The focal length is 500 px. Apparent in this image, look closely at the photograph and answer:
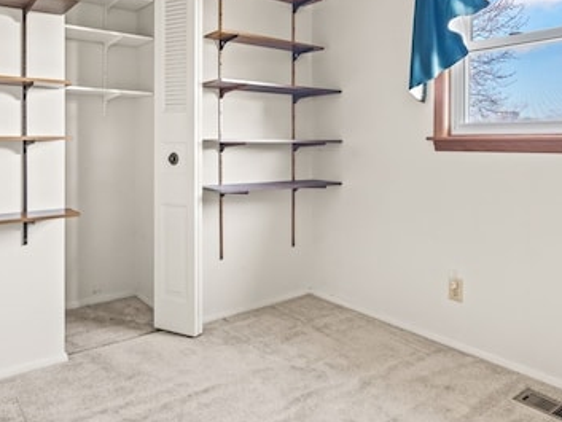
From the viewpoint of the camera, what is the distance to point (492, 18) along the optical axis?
2.55m

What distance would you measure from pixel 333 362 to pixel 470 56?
1803 mm

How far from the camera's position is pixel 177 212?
3.06 m

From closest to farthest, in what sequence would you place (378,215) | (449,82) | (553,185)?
(553,185)
(449,82)
(378,215)

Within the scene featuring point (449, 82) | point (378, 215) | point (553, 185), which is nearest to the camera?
point (553, 185)

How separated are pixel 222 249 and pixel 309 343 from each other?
0.86 m

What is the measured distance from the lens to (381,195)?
319 cm

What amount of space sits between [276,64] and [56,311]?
2.06m

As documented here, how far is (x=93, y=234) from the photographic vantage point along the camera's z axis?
11.9 ft

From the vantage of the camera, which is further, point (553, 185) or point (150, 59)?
point (150, 59)

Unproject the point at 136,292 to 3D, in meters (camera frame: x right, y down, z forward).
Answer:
(-1.08, 0.59, 3.86)

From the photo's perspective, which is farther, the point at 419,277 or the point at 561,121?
the point at 419,277

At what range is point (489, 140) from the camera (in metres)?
2.52

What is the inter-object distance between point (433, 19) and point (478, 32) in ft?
0.82

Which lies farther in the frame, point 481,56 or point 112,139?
point 112,139

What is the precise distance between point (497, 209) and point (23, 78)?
2.41 metres

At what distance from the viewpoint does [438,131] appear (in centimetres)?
278

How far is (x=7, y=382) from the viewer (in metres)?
2.51

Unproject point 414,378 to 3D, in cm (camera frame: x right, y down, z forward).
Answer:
(65, 80, 248)

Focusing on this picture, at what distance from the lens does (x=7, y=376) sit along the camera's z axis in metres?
2.56

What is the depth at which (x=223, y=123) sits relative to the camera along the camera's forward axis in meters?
3.29

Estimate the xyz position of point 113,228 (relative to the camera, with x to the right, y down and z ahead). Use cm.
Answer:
(-121, 12, 373)

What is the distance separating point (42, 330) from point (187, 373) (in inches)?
30.7
